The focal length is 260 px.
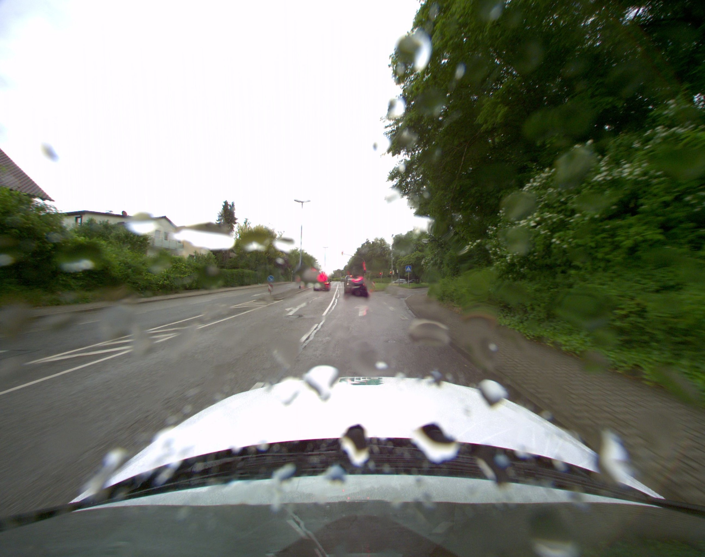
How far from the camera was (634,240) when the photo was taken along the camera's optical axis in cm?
437

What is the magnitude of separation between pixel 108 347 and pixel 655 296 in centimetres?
1002

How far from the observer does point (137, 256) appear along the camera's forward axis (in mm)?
18879

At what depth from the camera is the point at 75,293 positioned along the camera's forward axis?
45.5 feet

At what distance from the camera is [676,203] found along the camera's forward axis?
4.45 metres

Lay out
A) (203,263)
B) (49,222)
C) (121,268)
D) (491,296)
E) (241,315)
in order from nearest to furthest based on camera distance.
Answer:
(491,296), (241,315), (49,222), (121,268), (203,263)

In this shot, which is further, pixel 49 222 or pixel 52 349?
pixel 49 222

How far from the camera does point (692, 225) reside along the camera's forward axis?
15.1 ft

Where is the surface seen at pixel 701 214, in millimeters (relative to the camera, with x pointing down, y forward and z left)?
(-1006, 4342, -5661)

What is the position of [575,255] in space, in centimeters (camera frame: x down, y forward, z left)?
(-46, 579, -478)

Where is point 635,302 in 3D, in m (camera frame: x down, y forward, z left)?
(0.37, 3.78, -3.98)

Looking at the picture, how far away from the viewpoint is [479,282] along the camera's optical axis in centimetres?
1045

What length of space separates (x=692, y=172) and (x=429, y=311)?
850cm

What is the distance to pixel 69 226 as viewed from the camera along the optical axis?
42.6 feet

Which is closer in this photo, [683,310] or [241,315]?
[683,310]

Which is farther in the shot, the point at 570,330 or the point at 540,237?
the point at 540,237

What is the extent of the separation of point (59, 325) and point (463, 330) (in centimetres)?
1292

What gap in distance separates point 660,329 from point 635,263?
5.53 ft

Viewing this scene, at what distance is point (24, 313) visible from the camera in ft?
35.8

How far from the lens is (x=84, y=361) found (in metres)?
4.95

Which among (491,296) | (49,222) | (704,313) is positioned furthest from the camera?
(49,222)

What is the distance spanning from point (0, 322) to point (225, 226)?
41229mm

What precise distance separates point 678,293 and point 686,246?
7.07 feet
